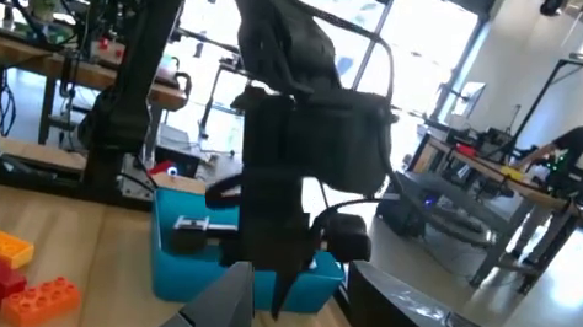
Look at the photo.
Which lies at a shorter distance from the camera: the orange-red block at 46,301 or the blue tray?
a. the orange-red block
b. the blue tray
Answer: a
